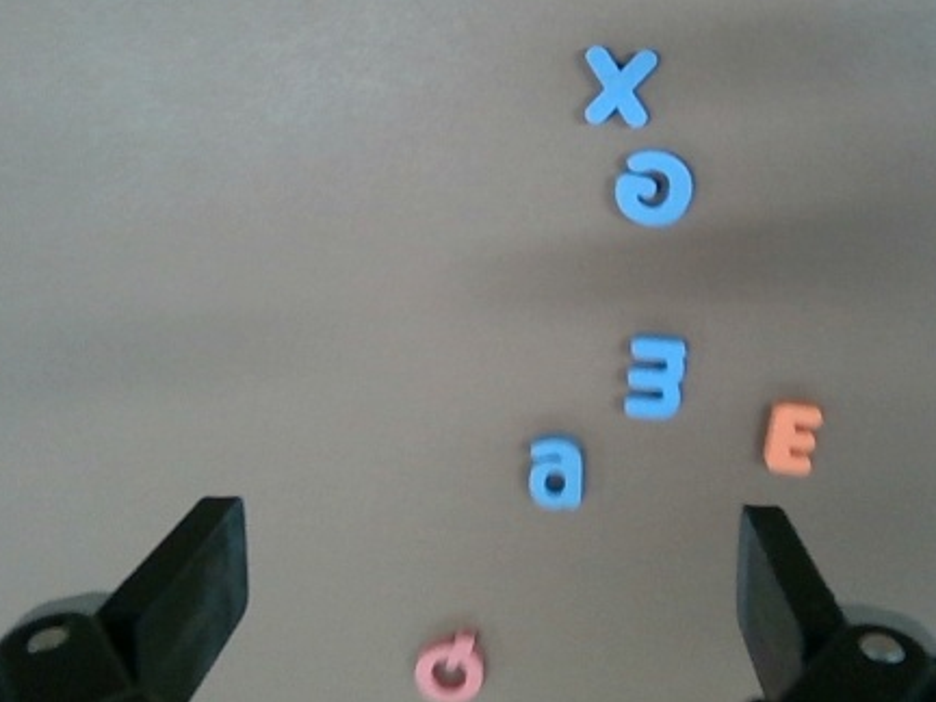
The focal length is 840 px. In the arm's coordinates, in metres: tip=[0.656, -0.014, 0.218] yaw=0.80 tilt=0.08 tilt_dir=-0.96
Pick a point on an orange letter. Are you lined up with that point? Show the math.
Orange letter: at (791, 425)
Where the gripper would land: (530, 286)
Offset right in the picture ≈ 0.118 m
Offset up in the picture ≈ -0.065 m
Picture right, in the arm's axes = (cos(yaw), sin(yaw)) = (cos(0.80), sin(0.80)) = (0.697, 0.717)
Picture up, in the arm's axes = (-sin(yaw), cos(yaw)) = (-0.717, 0.697)
Move = offset right × picture right + offset up × picture up = 0.118 × (0.697, 0.717) + (-0.065) × (-0.717, 0.697) = (0.129, 0.039) m
Goal = tip + move = (0.656, -0.014) + (0.129, 0.039) = (0.785, 0.025) m
Length of the move = √(0.129² + 0.039²) = 0.135 m
Lined up (within 0.02 m)? 0.135 ≥ 0.02, so no
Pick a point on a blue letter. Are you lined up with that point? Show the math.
Blue letter: at (657, 180)
Where the gripper would land: (530, 286)
Offset right in the picture ≈ 0.056 m
Offset up in the picture ≈ 0.047 m
Picture right, in the arm's axes = (cos(yaw), sin(yaw)) = (cos(0.80), sin(0.80)) = (0.697, 0.717)
Picture up, in the arm's axes = (-sin(yaw), cos(yaw)) = (-0.717, 0.697)
Move = offset right × picture right + offset up × picture up = 0.056 × (0.697, 0.717) + 0.047 × (-0.717, 0.697) = (0.005, 0.073) m
Goal = tip + move = (0.656, -0.014) + (0.005, 0.073) = (0.661, 0.059) m
Length of the move = √(0.005² + 0.073²) = 0.073 m
Lined up (within 0.02 m)? 0.073 ≥ 0.02, so no
